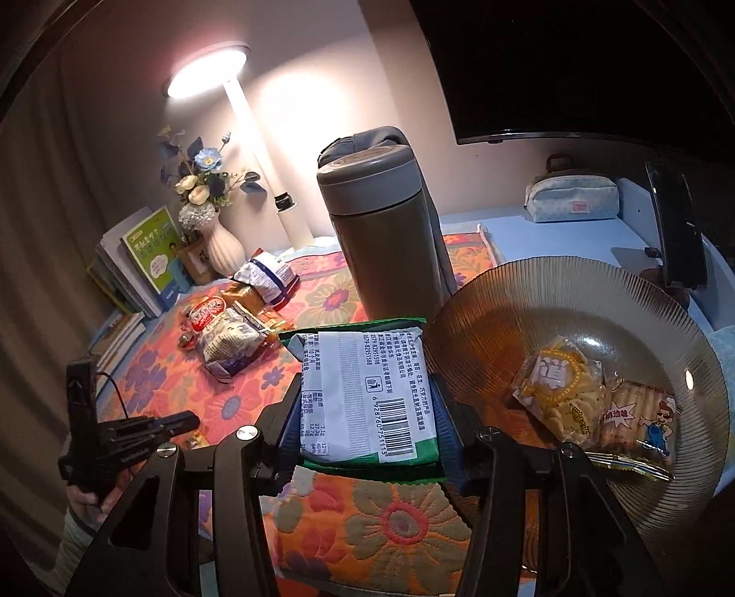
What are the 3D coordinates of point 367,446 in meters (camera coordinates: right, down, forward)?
(0.001, 0.048, 0.089)

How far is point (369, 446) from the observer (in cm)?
8.9

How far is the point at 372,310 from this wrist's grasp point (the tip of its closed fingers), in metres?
0.106

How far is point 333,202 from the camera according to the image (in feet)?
0.570

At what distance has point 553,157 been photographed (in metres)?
0.403

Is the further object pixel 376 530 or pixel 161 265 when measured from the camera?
pixel 161 265

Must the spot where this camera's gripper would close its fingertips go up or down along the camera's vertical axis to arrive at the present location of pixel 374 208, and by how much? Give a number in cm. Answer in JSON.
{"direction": "up", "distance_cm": 9.6}

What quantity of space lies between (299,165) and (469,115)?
14.30 inches

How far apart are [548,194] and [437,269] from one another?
35.5cm

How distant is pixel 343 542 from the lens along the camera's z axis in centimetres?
15.5

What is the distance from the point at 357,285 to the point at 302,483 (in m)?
0.178

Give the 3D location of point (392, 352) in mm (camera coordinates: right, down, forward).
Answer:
(11, 18, 111)

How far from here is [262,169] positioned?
0.486 meters

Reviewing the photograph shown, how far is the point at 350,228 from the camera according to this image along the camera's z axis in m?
0.179

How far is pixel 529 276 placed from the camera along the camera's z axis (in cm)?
23.8

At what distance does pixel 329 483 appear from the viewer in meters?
0.200

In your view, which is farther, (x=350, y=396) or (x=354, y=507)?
(x=354, y=507)

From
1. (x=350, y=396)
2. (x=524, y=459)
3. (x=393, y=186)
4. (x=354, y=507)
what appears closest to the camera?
(x=524, y=459)

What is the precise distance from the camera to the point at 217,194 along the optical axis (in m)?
0.546

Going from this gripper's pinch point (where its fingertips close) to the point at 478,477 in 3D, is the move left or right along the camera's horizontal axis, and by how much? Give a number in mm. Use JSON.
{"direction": "right", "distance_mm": 30}

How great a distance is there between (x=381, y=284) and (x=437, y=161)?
1.336ft

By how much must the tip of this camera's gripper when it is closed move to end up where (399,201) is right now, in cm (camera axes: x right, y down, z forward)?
(2.0, -10.1, 3.5)

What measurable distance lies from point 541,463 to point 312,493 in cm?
19.8

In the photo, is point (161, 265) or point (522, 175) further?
point (161, 265)

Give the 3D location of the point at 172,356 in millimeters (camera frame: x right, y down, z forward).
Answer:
(-370, 96, 443)

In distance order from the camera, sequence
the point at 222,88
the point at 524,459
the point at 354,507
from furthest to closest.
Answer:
1. the point at 222,88
2. the point at 354,507
3. the point at 524,459

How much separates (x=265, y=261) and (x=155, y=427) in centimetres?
30.7
